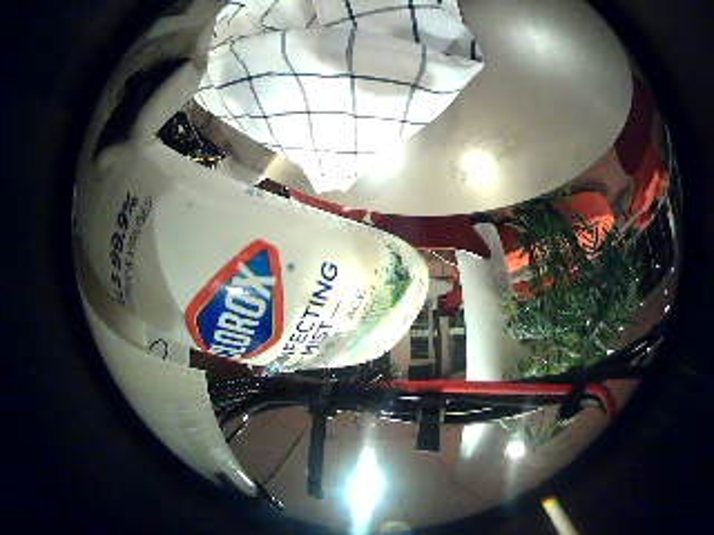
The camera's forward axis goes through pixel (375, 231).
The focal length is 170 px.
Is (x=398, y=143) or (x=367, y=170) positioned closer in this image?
(x=398, y=143)

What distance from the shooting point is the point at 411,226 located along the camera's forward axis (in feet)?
1.880

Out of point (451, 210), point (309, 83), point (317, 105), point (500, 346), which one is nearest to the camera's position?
point (309, 83)

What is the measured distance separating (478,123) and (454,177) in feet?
0.352

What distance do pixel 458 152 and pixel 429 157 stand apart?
0.048 m

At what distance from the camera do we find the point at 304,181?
307 millimetres

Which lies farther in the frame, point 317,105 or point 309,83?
point 317,105

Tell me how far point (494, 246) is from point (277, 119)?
1.799 meters

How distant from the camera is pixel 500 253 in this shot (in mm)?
1375

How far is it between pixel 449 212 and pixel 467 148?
0.168 meters

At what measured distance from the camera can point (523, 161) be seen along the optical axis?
0.233 meters

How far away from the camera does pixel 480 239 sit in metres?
0.605

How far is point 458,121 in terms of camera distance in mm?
199

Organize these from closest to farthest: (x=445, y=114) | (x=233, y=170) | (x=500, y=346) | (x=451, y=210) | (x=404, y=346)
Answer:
(x=445, y=114) → (x=233, y=170) → (x=451, y=210) → (x=500, y=346) → (x=404, y=346)

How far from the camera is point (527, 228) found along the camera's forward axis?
2.741 ft

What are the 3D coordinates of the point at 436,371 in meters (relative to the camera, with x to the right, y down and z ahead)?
(1.227, 3.141, 2.715)

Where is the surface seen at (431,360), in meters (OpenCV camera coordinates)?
(1.145, 2.935, 2.886)

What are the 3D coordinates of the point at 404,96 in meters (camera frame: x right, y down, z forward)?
(0.026, -0.128, 0.142)

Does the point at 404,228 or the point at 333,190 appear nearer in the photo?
the point at 333,190

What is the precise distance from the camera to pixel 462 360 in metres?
2.679

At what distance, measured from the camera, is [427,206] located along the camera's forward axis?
0.355 m

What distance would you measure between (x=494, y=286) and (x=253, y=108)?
1629mm

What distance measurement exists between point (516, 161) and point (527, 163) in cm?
2.9
